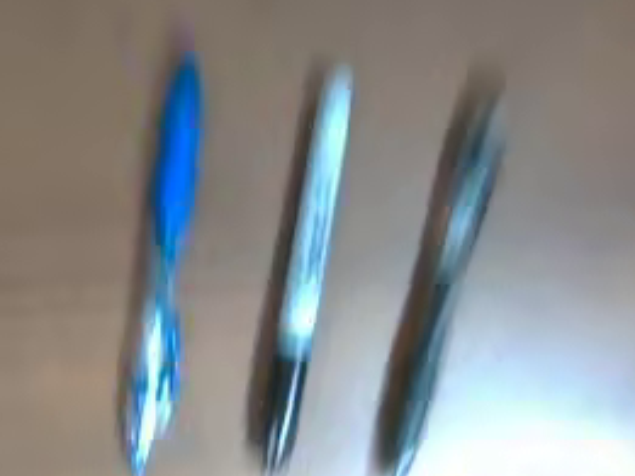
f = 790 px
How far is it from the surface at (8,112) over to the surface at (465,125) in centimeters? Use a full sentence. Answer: The distance separating the surface at (8,112) and the surface at (465,125) is roughly 17.4 centimeters.
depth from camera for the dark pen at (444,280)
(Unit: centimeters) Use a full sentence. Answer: The camera is separated from the dark pen at (444,280) by 31.9 centimeters.
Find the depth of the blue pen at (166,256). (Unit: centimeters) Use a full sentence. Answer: The distance between the lens and the blue pen at (166,256) is 29.5 centimeters.
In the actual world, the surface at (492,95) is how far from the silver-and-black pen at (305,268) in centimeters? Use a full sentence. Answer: The silver-and-black pen at (305,268) lies at a distance from the surface at (492,95) of about 10.0 centimeters.
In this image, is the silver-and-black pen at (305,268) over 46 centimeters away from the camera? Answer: no
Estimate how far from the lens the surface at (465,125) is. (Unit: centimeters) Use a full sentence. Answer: The camera is separated from the surface at (465,125) by 31.9 centimeters.
